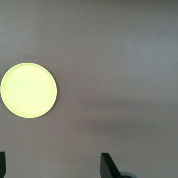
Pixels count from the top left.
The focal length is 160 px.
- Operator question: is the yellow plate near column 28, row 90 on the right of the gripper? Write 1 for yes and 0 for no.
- 0
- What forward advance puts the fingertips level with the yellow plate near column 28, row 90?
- roughly 39.0 cm
